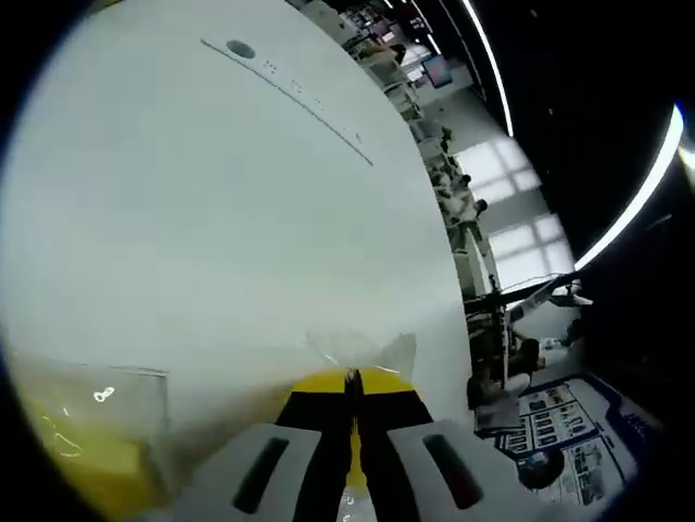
point (x=338, y=161) to point (x=244, y=138) depth separation: 4 inches
point (x=457, y=356) camera distance: 17 inches
farther from camera (point (x=454, y=86) vs the table seen at (x=293, y=87)): Point (x=454, y=86)
distance camera to point (x=275, y=239): 6 inches
